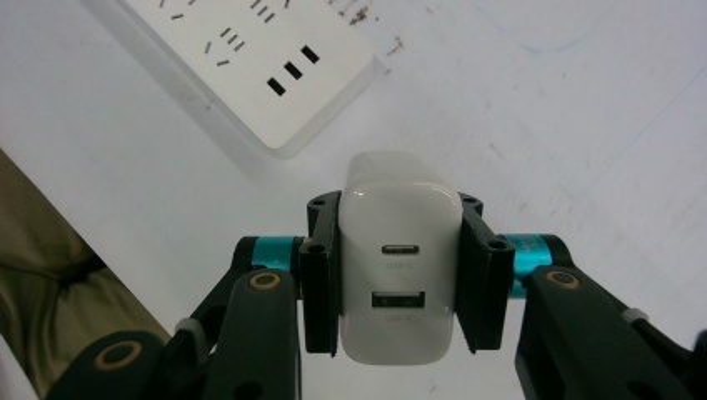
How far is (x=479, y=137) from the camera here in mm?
238

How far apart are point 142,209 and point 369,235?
212 millimetres

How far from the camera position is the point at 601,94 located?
0.24 m

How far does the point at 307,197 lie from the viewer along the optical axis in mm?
238

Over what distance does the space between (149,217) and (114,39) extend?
0.419 ft

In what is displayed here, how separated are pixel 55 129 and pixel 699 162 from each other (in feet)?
1.40

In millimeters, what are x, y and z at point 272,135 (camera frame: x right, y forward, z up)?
(-47, 213, 37)

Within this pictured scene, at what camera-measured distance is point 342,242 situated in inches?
3.44

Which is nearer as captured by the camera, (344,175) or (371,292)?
(371,292)

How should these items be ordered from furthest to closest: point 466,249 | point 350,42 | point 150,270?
point 150,270 → point 350,42 → point 466,249

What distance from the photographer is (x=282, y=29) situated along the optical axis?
8.57 inches

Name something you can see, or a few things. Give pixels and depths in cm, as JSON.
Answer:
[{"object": "white USB charger", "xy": [401, 269], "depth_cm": 8.8}]

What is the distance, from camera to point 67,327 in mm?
355

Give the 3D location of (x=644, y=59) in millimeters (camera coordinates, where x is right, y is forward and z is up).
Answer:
(194, 239, 93)

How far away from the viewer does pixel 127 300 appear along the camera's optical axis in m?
0.37

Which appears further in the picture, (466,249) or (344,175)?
(344,175)

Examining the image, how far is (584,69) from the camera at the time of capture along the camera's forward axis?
0.786ft

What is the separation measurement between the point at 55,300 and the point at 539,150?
471 millimetres
